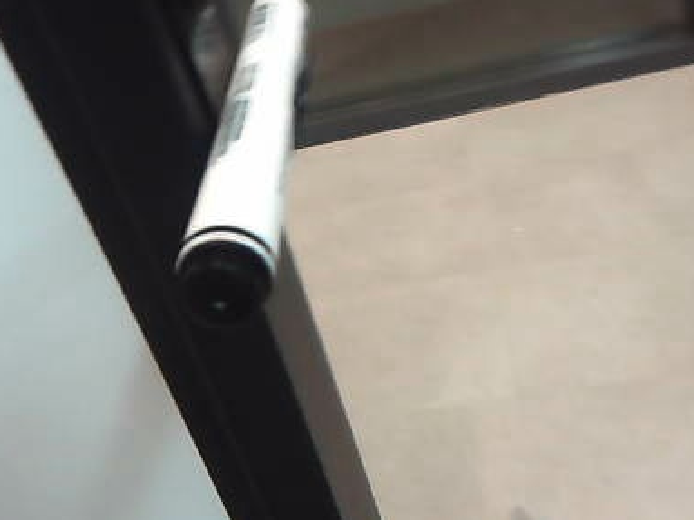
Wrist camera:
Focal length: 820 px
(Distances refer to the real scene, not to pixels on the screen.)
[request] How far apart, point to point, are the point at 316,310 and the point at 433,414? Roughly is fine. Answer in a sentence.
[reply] They're about 13 inches apart.
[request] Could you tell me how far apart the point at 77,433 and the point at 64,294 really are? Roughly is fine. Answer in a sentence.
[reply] I get 2 inches.
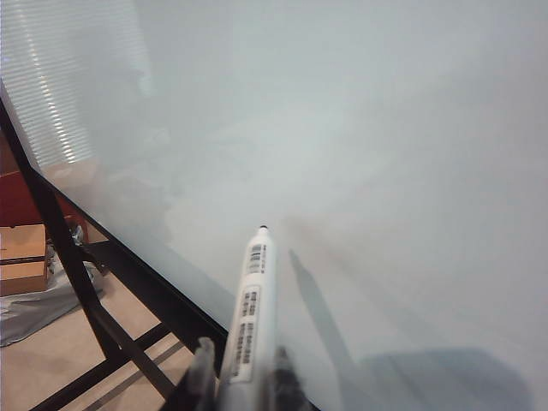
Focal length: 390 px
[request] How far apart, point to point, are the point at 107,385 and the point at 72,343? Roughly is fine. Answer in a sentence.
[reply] They're about 17 inches apart.
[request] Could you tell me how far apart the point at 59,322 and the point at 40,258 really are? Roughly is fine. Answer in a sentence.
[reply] I get 16 inches.
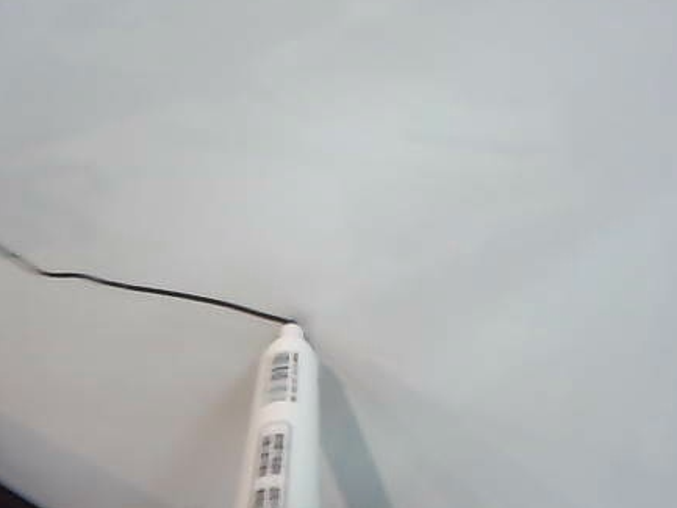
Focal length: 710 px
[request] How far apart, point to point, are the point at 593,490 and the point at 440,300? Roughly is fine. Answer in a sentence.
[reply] They're about 2 inches apart.
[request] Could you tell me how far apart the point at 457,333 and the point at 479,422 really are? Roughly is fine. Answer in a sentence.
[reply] I get 1 inch.
